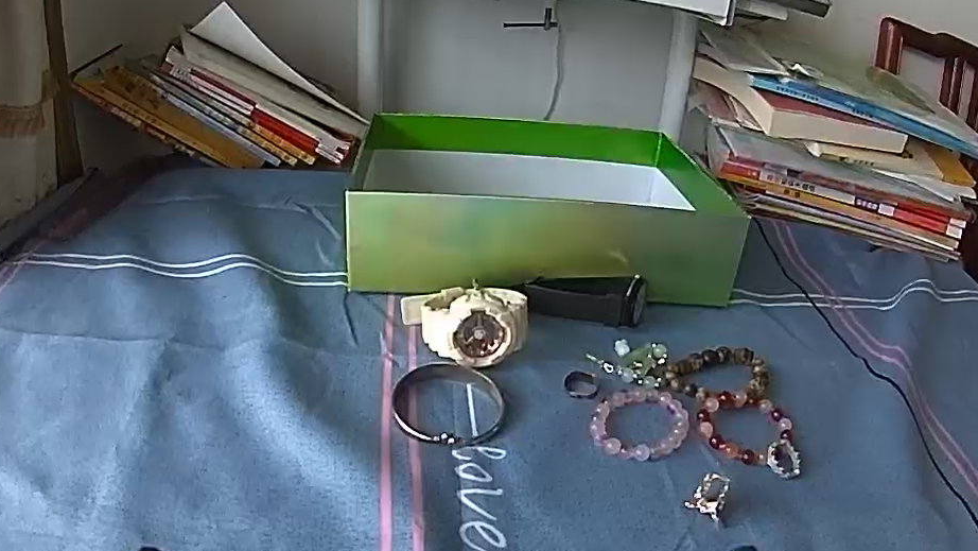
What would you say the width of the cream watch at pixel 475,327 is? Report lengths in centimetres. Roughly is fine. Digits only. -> 6
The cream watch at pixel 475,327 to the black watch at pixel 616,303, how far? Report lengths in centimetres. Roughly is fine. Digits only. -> 10
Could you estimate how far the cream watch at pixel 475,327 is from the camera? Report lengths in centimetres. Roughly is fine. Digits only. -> 36
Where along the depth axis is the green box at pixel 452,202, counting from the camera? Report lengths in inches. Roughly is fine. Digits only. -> 16
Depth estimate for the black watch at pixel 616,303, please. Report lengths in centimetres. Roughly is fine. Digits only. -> 40
